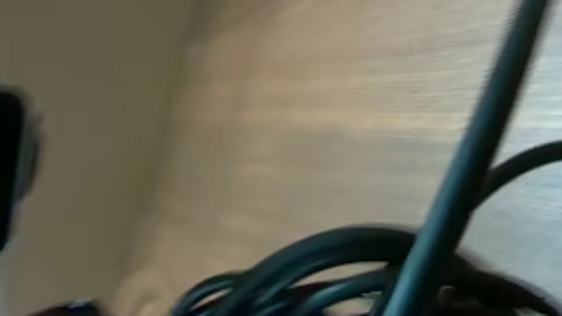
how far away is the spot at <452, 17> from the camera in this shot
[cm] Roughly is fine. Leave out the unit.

32

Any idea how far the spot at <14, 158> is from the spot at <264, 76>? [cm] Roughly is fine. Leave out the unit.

40

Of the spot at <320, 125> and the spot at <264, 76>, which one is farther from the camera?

spot at <264, 76>

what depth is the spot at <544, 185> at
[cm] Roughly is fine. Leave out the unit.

23

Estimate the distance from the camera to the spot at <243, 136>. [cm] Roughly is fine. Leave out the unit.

55

